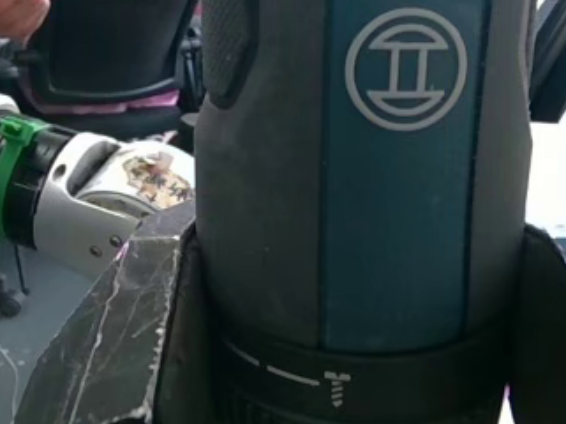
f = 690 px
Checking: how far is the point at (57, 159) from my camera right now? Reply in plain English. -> It's 28.9 centimetres away.
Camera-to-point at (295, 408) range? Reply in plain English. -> The point at (295, 408) sits about 7.8 centimetres away.
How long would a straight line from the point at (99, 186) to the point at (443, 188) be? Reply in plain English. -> Roughly 23.5 centimetres in a straight line.
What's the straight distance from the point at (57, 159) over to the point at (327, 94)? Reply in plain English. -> About 24.6 centimetres.
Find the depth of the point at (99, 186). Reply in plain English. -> About 28.5 centimetres from the camera.
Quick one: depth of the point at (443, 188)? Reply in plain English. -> Looks like 6.8 centimetres.
